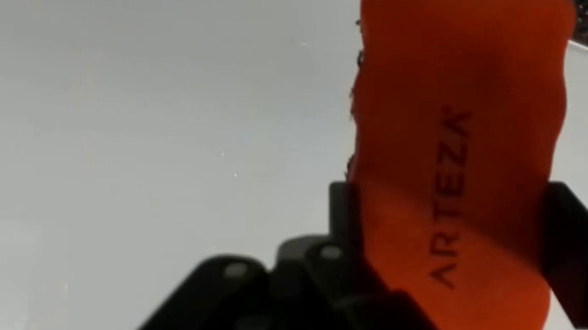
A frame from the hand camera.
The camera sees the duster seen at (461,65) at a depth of 0.152 m.
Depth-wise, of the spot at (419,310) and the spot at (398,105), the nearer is the spot at (419,310).
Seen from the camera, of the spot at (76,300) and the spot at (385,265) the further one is the spot at (76,300).
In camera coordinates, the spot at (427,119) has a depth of 0.154 m.
